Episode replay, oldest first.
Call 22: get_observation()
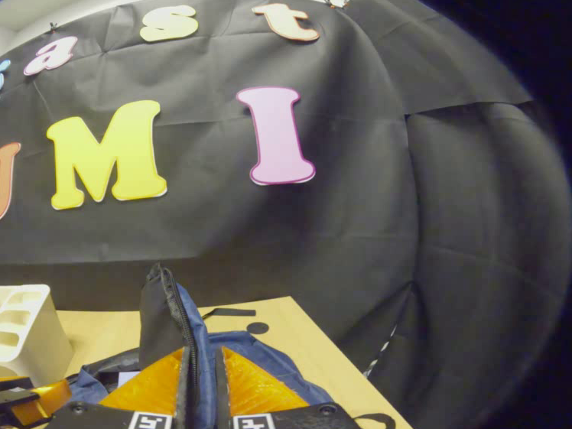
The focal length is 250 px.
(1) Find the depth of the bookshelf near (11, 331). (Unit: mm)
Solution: 146 millimetres
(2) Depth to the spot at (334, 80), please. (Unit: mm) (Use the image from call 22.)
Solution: 654 millimetres
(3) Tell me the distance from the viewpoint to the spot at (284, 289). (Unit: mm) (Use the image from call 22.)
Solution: 705 millimetres
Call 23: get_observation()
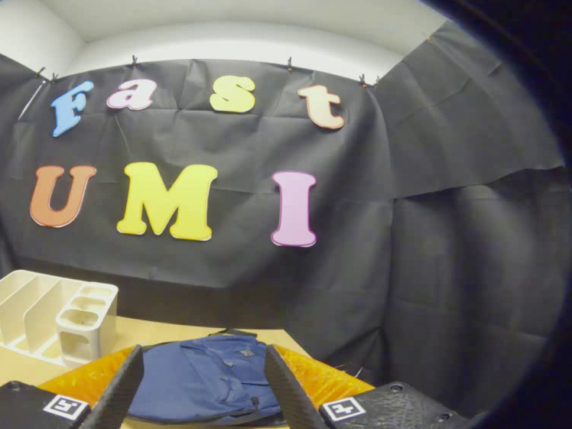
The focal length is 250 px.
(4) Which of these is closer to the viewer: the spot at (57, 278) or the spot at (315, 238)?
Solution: the spot at (57, 278)
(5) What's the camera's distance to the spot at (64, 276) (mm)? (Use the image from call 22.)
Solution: 438 millimetres
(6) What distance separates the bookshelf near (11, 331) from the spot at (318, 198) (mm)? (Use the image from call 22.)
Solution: 775 millimetres
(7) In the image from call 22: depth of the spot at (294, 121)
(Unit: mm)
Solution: 614 millimetres
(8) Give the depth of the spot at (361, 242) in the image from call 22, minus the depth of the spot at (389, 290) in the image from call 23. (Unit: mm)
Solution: -155 millimetres
